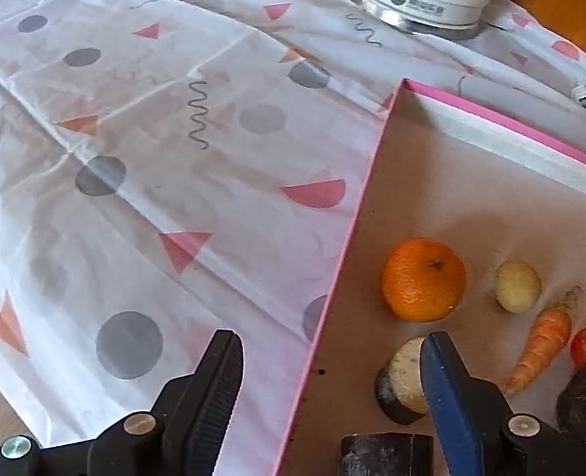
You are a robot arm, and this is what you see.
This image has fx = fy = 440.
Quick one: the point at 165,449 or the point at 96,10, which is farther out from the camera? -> point at 96,10
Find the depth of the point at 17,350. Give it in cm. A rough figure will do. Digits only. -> 18
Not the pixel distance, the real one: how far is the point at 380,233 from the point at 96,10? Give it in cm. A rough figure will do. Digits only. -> 34
